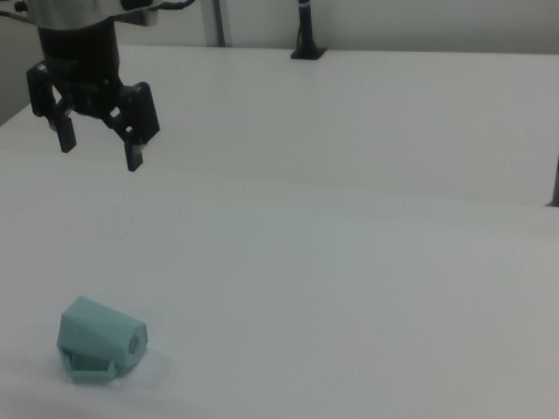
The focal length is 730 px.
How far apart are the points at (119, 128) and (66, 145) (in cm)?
9.8
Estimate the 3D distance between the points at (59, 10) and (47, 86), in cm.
13.7
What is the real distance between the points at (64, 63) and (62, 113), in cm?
8.9
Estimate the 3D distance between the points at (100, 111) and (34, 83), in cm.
9.0
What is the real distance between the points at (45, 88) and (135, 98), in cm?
12.9
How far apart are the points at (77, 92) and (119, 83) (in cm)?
5.0
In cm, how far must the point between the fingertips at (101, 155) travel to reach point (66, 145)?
4.4
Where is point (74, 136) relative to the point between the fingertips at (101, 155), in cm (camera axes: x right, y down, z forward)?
-3.4, -2.4, 1.8
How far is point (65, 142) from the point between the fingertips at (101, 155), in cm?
4.5
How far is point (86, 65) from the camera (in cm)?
71.1
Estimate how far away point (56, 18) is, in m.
0.674
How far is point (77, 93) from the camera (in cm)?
76.3
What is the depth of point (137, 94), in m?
0.728
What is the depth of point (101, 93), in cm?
74.6
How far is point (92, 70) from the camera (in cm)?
71.6
